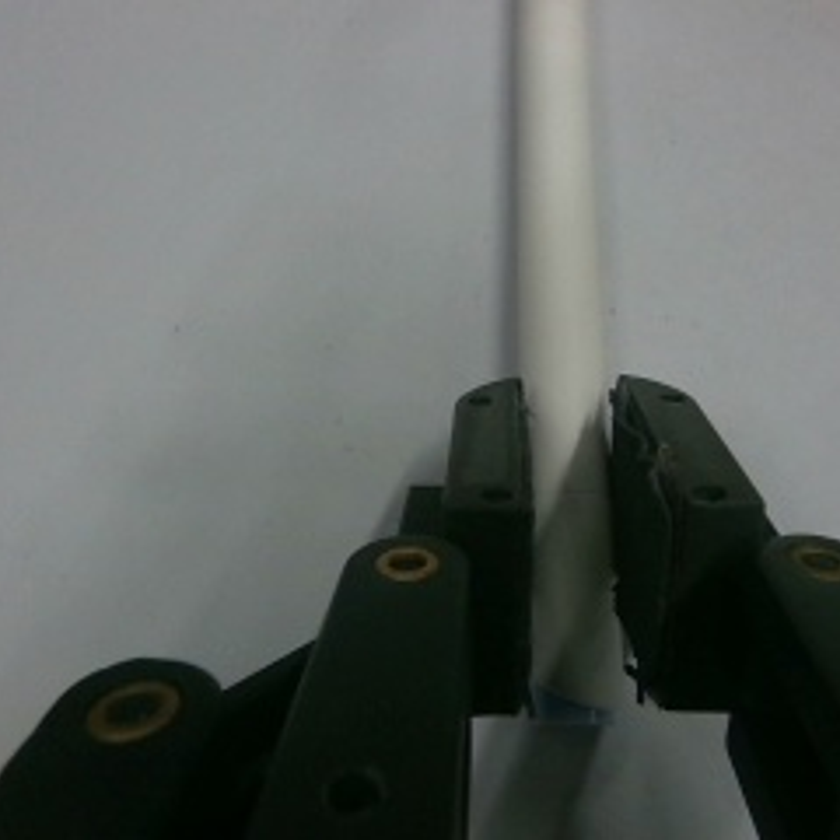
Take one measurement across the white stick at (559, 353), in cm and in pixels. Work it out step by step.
Physical span: about 1.1 cm
Edges: (519, 355), (603, 351)
Span in the image = sqrt((603 - 519)^2 + (355 - 351)^2) = 84 px
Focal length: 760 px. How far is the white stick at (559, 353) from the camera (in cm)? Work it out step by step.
Distance from the camera = focal length * physical span / span in the image = 760 * 1.1 / 84 = 10.0 cm
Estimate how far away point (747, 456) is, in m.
0.112
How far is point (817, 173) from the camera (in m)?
0.131
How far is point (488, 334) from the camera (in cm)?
12.0
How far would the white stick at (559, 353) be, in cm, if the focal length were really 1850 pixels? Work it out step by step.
Distance from the camera = focal length * physical span / span in the image = 1850 * 1.1 / 84 = 24.2 cm
